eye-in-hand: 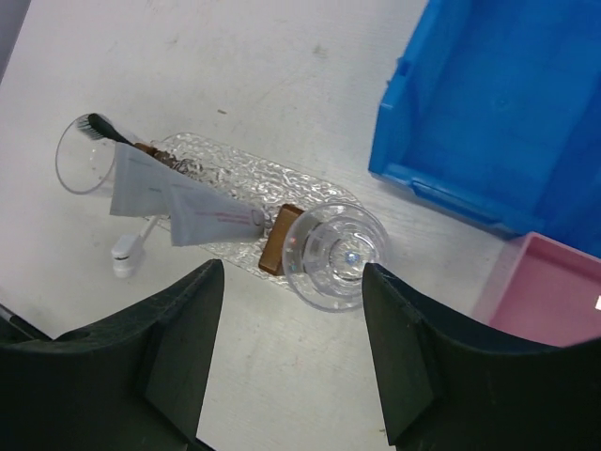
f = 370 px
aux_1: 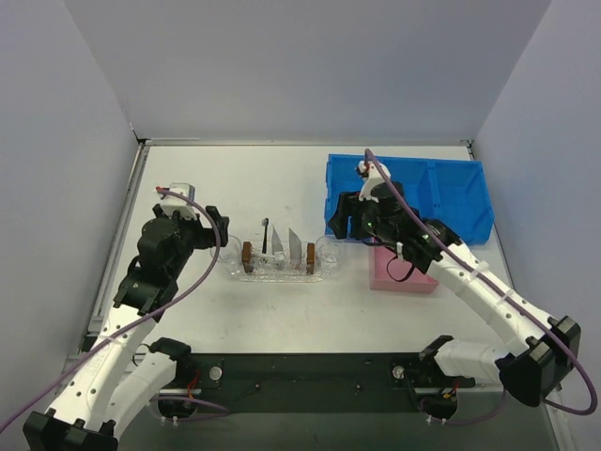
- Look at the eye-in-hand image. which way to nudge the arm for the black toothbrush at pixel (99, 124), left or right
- left
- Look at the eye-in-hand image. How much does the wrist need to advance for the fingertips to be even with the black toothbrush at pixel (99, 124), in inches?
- 4.8 inches
